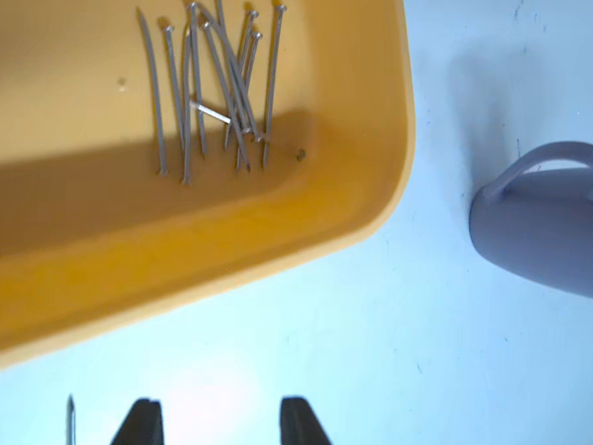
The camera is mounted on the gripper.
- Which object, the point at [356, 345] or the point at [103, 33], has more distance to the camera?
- the point at [356, 345]
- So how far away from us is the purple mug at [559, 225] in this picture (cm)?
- 30.8 centimeters
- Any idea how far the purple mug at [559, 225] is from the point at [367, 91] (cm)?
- 16.5 centimeters
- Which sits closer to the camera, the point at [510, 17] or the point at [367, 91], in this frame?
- the point at [367, 91]
